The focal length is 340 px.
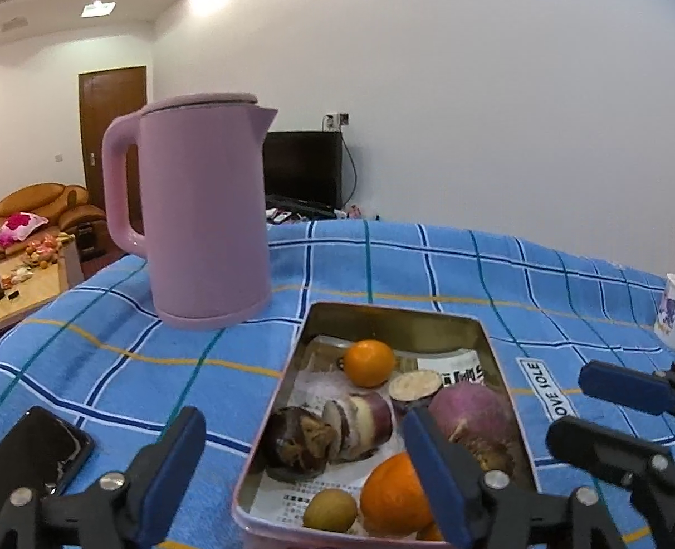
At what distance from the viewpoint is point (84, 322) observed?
0.877ft

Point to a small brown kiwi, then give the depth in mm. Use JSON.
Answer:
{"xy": [329, 509], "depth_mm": 136}

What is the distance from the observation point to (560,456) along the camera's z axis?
0.094 metres

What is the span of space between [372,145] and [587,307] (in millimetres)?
1536

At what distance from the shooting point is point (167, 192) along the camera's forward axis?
27.4 cm

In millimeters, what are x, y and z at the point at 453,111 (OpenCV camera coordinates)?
(549, -775, 1408)

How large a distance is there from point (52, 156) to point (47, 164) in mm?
106

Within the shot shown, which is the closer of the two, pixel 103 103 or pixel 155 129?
pixel 155 129

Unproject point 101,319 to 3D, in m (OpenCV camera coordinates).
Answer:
(-0.239, 0.038, 0.284)

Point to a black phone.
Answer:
(13,482)

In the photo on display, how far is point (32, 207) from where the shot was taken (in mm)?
2317

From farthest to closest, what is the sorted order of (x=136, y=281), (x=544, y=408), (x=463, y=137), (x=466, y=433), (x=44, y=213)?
(x=44, y=213) > (x=463, y=137) > (x=136, y=281) > (x=544, y=408) > (x=466, y=433)

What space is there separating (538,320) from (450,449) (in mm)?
362

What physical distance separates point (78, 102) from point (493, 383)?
14.795 feet

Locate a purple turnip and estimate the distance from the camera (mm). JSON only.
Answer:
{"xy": [471, 414], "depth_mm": 155}

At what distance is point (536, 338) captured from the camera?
0.338 metres

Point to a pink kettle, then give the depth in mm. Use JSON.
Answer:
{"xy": [201, 210], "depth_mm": 285}

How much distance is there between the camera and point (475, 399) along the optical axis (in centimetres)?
16.3

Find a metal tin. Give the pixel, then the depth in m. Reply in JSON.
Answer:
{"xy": [407, 327], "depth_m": 0.291}

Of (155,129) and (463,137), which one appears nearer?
(155,129)

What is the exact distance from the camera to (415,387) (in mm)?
206

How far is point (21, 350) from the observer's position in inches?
8.00
